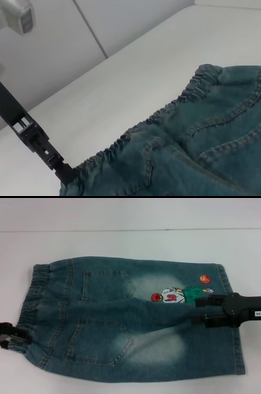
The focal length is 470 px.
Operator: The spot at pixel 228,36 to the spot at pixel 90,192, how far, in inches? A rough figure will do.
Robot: Best guess: 13 inches.
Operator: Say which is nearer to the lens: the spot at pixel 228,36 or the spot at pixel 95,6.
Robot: The closer one is the spot at pixel 228,36.
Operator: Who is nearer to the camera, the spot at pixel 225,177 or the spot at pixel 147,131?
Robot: That would be the spot at pixel 225,177.
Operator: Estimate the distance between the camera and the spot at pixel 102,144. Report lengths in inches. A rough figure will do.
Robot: I'd say 25 inches.
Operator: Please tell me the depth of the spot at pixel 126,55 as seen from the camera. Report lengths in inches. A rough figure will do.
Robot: 34 inches.
